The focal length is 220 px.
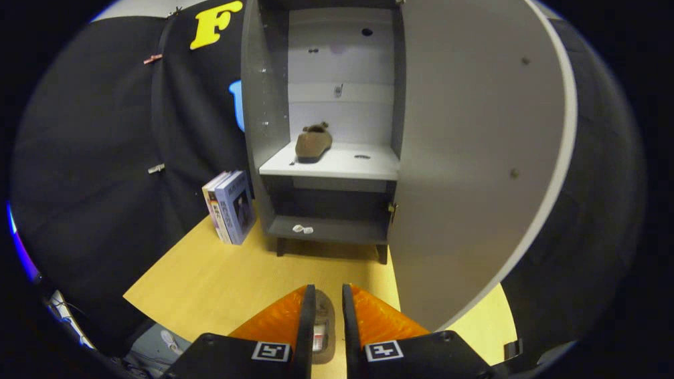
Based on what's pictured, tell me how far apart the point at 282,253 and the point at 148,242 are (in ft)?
2.787

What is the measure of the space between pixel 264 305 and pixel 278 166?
1.352 feet

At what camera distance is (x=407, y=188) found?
1.308 ft

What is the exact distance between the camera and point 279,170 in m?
0.510

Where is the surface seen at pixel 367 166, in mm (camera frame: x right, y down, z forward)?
(77, -67, 541)

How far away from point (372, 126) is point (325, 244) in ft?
1.572

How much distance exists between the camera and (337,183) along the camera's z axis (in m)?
0.831

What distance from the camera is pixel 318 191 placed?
83.2 cm

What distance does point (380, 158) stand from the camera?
1.963 feet

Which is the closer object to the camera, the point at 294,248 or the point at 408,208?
the point at 408,208

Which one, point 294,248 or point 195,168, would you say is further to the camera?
point 195,168

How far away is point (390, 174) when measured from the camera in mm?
494

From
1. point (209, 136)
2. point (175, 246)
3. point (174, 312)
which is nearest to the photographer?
point (174, 312)

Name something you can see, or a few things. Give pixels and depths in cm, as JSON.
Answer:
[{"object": "wooden worktop", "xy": [219, 279], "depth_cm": 52.4}]

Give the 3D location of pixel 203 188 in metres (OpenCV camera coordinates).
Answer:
(-0.416, -0.005, 0.598)

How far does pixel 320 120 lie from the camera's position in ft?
2.321

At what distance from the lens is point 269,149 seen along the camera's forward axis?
22.44 inches

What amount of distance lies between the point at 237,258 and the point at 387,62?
0.869 meters
